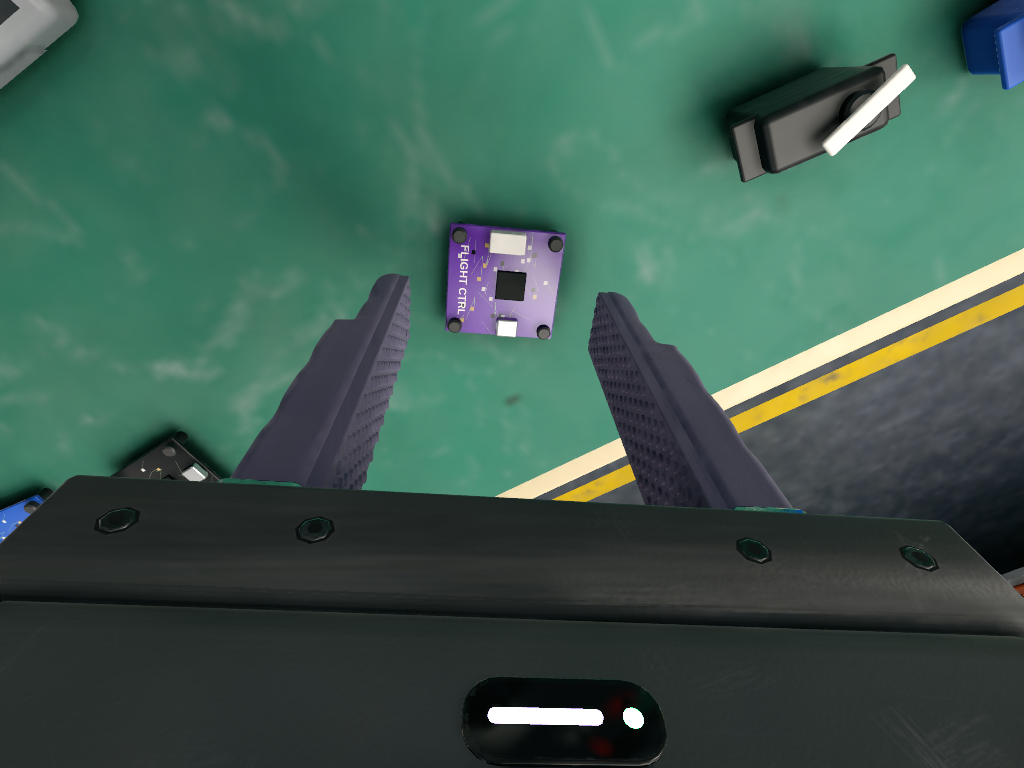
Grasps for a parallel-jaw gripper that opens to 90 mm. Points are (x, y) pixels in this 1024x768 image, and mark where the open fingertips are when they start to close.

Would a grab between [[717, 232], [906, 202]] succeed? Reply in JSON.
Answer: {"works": false, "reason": "misses"}

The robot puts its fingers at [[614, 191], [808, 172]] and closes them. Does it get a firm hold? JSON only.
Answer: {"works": false, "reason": "slips"}

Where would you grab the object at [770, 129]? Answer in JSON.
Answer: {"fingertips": [[781, 54], [802, 173]]}

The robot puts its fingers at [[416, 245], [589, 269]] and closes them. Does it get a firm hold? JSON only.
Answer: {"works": true}

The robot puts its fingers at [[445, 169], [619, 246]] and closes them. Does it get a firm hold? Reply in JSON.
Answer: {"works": false, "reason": "slips"}

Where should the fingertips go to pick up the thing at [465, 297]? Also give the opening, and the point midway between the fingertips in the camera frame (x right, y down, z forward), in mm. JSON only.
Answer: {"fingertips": [[421, 271], [583, 285]], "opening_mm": 69, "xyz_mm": [-4, -45, 234]}

